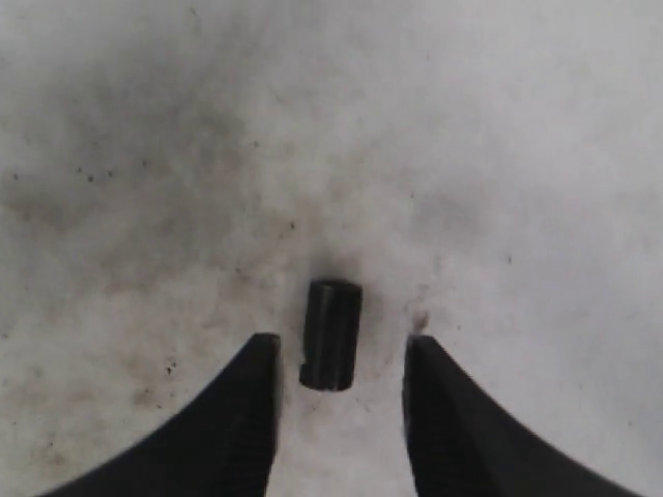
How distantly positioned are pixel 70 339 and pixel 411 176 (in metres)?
0.123

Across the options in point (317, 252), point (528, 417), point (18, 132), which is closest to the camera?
point (18, 132)

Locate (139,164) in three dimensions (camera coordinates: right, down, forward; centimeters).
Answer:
(-6.0, -1.9, 15.8)

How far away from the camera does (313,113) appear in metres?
0.174

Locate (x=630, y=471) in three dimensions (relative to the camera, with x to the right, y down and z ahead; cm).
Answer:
(12.8, 10.5, 22.1)

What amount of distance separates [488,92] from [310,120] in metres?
0.071

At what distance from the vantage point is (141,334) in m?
0.161

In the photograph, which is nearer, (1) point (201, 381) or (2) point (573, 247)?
(1) point (201, 381)

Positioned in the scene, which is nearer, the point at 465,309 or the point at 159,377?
the point at 159,377

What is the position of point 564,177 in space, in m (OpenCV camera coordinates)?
(0.092, -0.019, 0.204)

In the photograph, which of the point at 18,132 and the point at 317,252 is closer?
the point at 18,132

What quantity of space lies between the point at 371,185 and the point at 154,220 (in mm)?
73

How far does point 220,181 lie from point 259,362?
0.082 metres

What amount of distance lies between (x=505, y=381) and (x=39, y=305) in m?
0.165

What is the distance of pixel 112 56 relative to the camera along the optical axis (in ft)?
0.510

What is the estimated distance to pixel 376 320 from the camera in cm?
18.3

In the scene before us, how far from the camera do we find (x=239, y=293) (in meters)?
0.169

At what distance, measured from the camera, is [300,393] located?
6.96 inches

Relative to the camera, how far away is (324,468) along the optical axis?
18.1cm

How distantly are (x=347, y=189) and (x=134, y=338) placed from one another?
0.276ft

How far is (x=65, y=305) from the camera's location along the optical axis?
154 mm

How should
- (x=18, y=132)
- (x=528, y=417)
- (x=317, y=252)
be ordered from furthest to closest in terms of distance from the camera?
(x=528, y=417)
(x=317, y=252)
(x=18, y=132)

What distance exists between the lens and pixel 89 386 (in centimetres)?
15.7
